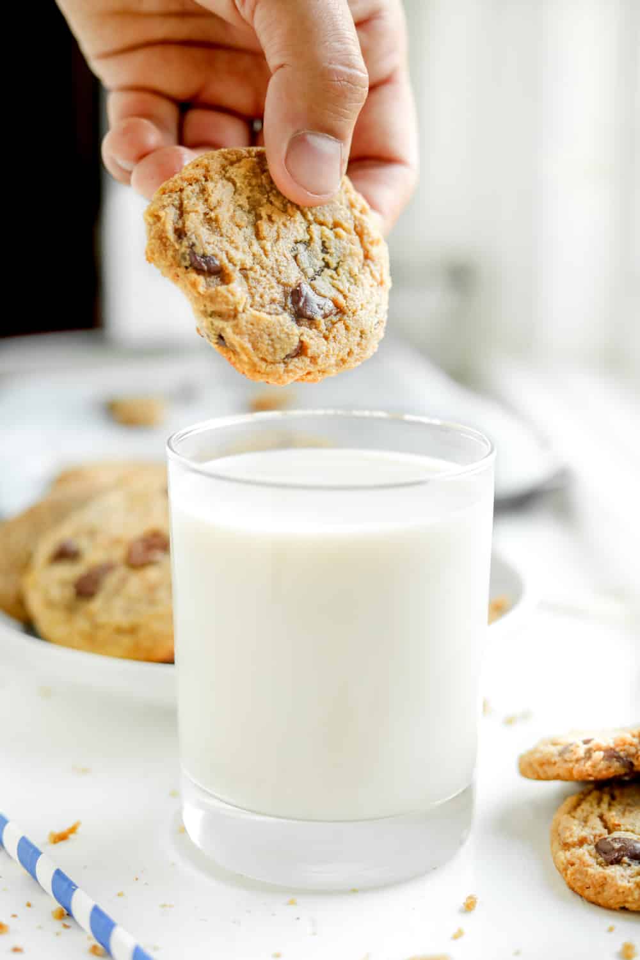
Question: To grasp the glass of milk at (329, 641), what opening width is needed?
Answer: About 6.7 centimeters.

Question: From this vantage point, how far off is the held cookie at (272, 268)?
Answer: About 34.7 centimeters.

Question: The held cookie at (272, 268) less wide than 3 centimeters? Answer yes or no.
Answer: No.

